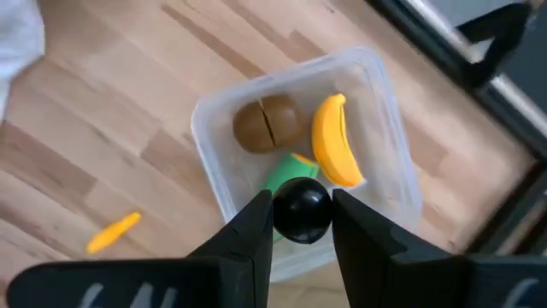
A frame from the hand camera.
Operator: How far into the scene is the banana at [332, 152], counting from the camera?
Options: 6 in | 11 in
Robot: 11 in
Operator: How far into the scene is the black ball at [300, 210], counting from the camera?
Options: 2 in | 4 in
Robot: 4 in
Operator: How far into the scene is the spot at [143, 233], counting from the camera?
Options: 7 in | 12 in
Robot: 12 in
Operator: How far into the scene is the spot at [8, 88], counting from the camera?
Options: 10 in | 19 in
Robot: 10 in
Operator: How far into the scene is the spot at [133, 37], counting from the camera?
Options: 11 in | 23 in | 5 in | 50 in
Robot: 11 in
